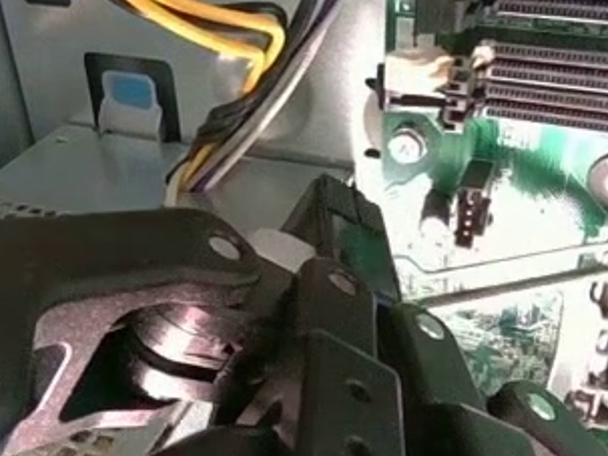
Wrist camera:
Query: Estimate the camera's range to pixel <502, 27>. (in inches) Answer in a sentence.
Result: The camera sees pixel <502, 27> at a depth of 5.8 inches.
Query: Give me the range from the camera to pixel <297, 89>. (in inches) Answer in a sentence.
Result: Seen from the camera, pixel <297, 89> lies at a depth of 7.2 inches.
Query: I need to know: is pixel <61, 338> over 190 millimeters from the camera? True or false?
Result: False
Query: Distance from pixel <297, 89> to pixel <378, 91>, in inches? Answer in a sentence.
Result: The distance from pixel <378, 91> to pixel <297, 89> is 0.9 inches.
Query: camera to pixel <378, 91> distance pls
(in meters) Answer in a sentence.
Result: Along the camera's viewing axis, pixel <378, 91> is 0.169 meters out.
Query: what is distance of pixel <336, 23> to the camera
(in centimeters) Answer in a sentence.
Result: The estimated depth of pixel <336, 23> from the camera is 17.2 centimeters.
